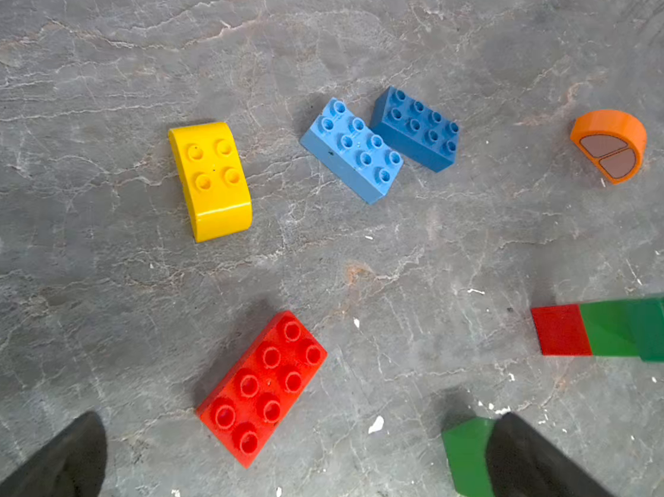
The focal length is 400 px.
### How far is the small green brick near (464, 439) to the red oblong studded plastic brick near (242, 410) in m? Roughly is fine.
~0.13 m

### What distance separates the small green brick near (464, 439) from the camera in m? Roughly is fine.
Estimated at 0.23 m.

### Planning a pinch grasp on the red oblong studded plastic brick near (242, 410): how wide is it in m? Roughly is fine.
Probably around 0.03 m.

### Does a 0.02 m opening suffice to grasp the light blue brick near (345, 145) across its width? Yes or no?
No

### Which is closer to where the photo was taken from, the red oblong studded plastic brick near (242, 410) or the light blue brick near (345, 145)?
the red oblong studded plastic brick

